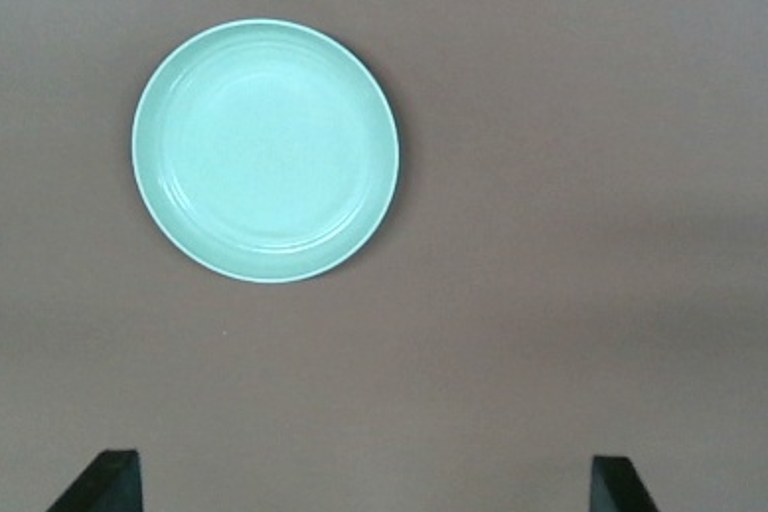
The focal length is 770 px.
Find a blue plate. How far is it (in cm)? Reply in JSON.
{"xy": [267, 153], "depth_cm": 58.9}
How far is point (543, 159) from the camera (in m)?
0.600
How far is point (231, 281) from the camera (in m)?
0.620
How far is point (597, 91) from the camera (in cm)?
58.9
